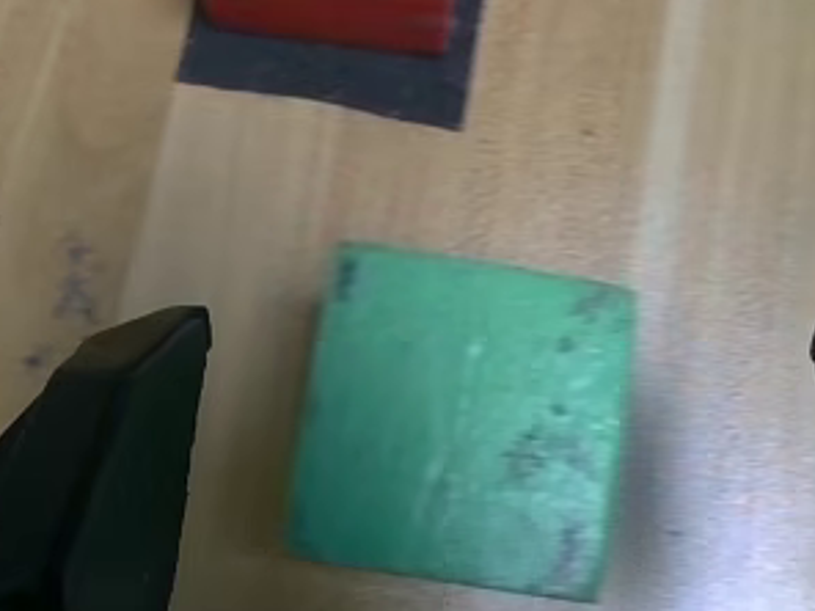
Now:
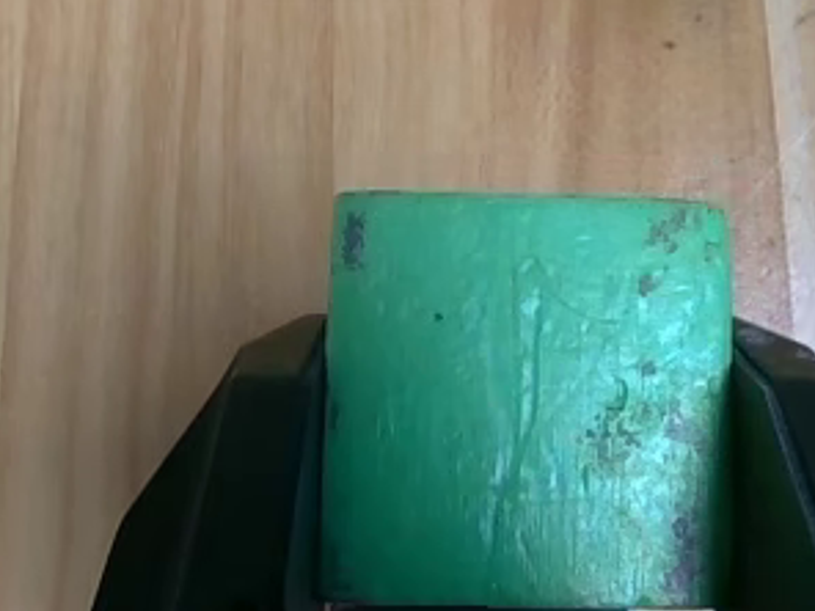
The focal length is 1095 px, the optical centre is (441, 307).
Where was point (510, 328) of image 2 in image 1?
moved
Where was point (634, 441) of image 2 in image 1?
moved
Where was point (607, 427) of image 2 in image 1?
moved
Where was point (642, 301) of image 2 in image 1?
moved
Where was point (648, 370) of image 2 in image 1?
moved
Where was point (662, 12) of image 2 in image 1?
out of view
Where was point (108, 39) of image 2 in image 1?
out of view
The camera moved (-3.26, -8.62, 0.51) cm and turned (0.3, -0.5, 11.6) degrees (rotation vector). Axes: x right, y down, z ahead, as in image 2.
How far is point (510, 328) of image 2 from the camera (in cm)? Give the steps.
In image 1: it moved, so can't triangulate
Depth by eye ~ 10.8 cm
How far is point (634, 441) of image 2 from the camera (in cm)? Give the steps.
In image 1: it moved, so can't triangulate
Depth by eye ~ 10.7 cm
